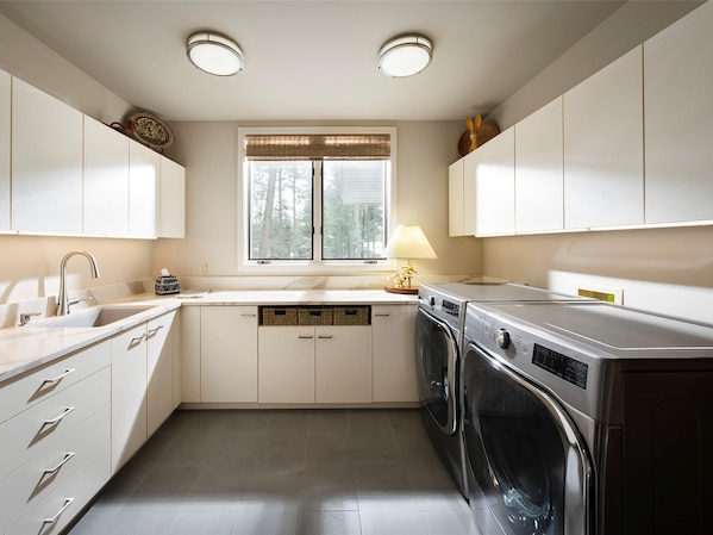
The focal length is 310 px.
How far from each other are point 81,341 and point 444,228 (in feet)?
8.84

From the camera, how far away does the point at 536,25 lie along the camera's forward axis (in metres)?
1.67

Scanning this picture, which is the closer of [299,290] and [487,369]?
[487,369]

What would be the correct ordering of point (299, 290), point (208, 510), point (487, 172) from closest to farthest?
point (208, 510) → point (487, 172) → point (299, 290)

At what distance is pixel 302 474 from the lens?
65.9 inches

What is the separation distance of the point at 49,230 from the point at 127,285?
111cm

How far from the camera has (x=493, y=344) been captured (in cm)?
112

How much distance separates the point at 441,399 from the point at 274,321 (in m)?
1.28

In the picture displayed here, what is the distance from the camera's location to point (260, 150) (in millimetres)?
2832

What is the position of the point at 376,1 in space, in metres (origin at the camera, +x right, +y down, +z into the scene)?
(0.10, -1.30, 1.51)

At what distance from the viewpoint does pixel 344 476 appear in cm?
167

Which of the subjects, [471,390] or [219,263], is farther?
[219,263]

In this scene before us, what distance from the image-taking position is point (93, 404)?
4.47ft

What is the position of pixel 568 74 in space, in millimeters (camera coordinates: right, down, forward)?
(1277, -1165, 1868)

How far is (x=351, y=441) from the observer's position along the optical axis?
1.97 metres

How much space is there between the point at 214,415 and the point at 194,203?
1.86m

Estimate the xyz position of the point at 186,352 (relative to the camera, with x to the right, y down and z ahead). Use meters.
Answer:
(-1.26, 0.62, 2.25)

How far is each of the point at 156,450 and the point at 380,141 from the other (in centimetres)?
290

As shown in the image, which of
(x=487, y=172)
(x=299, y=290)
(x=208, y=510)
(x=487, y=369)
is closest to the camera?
(x=487, y=369)

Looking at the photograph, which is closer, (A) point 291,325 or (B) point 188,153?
(A) point 291,325

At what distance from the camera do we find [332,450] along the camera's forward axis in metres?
1.87

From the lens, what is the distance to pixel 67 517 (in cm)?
121

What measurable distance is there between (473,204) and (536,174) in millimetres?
745
